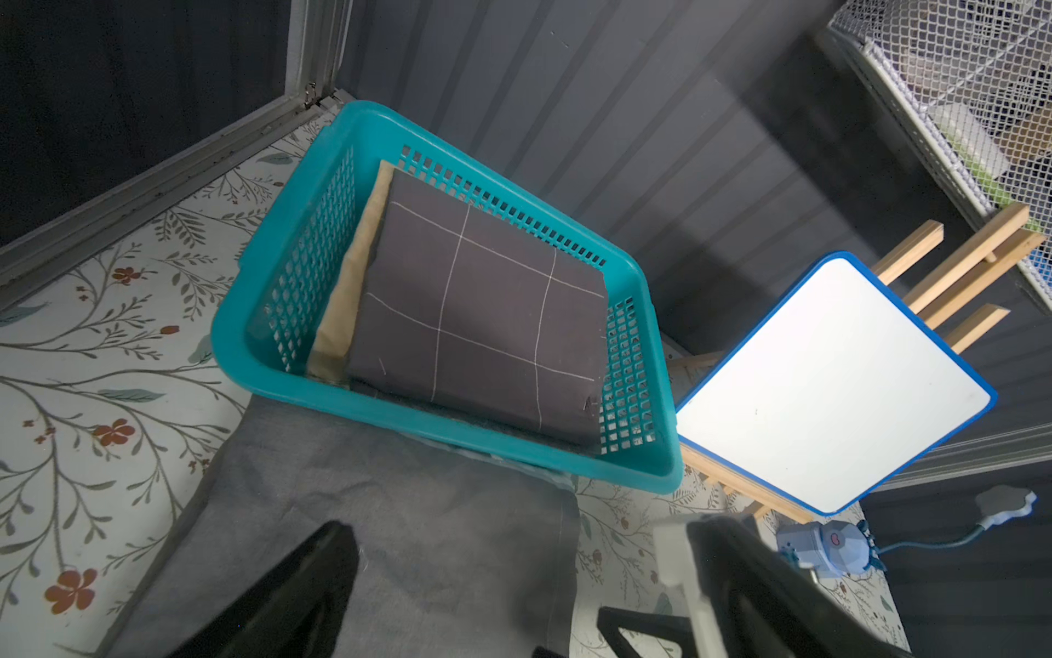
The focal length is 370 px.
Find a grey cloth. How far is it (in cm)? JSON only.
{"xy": [480, 325], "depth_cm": 32.9}
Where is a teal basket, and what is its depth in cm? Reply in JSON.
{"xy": [272, 309], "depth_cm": 21.8}
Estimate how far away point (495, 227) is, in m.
0.360
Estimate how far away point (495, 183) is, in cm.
37.5
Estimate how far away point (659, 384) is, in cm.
36.5
